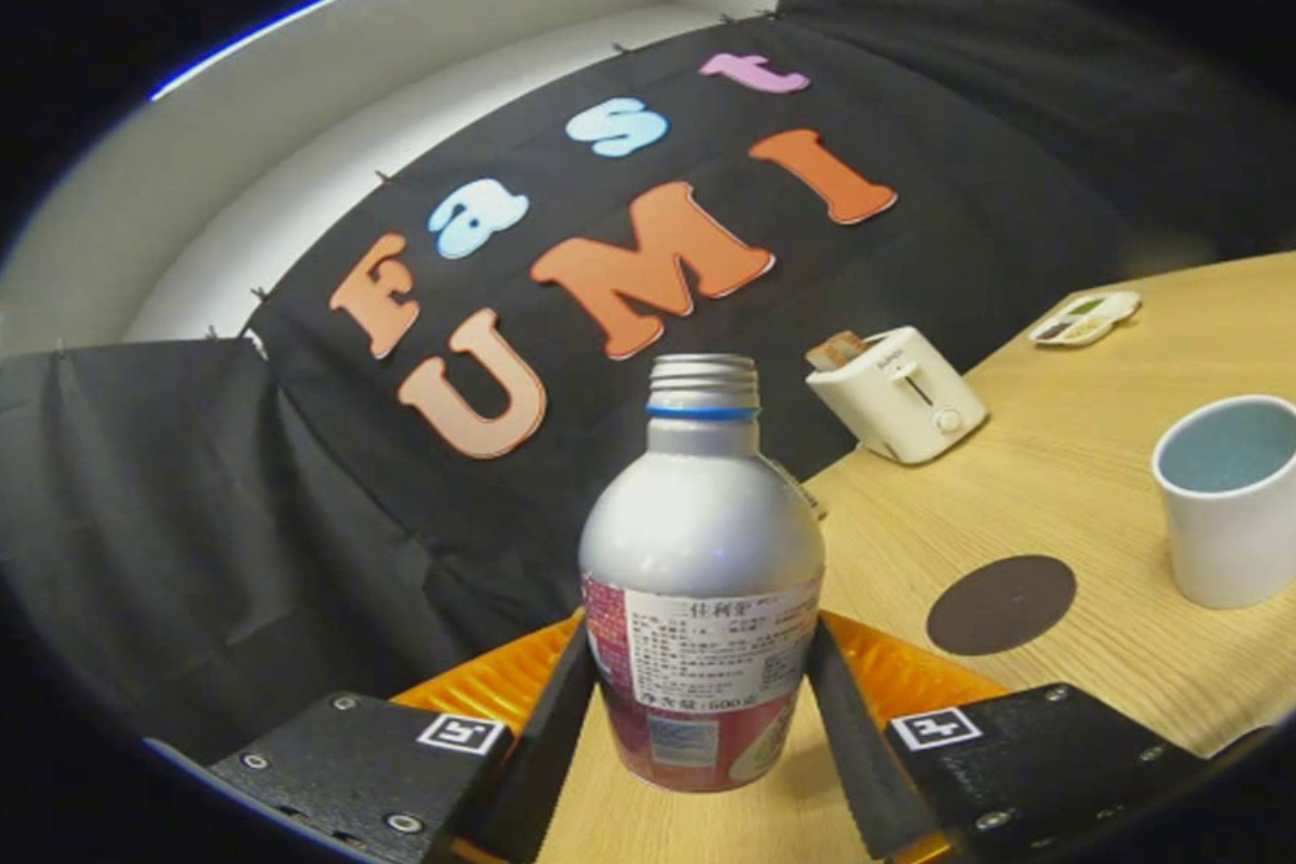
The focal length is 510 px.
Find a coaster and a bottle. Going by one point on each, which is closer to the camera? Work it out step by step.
Coaster: at (1001, 604), depth ≈ 23.7 cm
Bottle: at (702, 579), depth ≈ 10.3 cm
Comparison: 10.3 < 23.7
Answer: bottle
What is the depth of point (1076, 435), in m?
0.308
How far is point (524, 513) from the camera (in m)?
1.024
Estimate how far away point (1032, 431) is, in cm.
37.4
